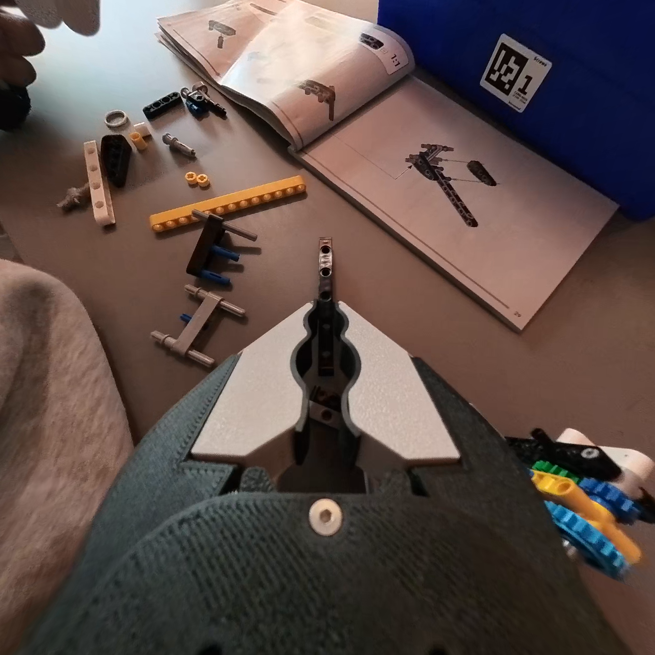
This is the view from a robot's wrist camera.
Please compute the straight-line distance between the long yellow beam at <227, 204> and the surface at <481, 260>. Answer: It comes to 16.6 cm.
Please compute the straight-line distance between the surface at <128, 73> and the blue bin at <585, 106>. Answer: It comes to 33.3 cm.
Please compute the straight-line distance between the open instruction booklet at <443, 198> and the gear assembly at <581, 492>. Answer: It comes to 17.3 cm.
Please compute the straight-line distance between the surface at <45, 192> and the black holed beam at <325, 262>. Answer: It comes to 19.8 cm.
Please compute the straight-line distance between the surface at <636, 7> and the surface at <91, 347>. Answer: It comes to 31.8 cm.
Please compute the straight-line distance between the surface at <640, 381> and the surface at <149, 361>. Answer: It comes to 27.3 cm.
